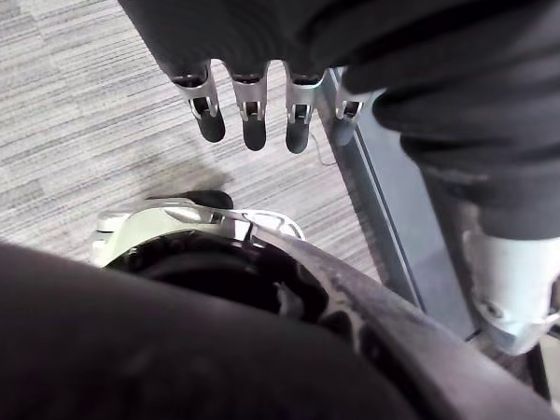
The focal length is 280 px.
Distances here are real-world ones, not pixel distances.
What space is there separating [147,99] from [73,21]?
0.182m

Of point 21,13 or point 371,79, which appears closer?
point 371,79

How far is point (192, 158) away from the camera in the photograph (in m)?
0.603

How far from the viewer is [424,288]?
23.27 inches

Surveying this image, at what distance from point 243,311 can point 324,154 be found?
25.30 inches

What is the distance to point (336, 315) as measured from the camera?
7.5 centimetres

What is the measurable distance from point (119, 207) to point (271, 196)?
31.1cm

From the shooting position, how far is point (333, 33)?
6.3cm

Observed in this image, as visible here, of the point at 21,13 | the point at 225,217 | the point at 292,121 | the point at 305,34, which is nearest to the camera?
the point at 305,34

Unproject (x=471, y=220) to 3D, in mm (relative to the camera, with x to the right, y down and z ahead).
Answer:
(56, 3, 82)

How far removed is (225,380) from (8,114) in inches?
27.82

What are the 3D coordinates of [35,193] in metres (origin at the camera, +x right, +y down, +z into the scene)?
(-0.453, -0.030, 0.538)

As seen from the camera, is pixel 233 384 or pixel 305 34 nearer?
pixel 233 384

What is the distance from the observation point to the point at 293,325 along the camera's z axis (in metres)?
0.060

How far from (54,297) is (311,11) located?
77 millimetres

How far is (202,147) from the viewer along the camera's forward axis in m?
0.608

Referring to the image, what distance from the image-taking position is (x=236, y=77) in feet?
0.368

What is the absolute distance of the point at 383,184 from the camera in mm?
562

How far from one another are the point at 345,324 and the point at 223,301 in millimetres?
31

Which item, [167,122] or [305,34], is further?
[167,122]

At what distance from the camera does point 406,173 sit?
0.573 meters

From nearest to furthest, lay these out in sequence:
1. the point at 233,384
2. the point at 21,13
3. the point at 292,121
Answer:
the point at 233,384 → the point at 292,121 → the point at 21,13

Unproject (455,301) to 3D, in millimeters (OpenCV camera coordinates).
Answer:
(386, 202, 610)
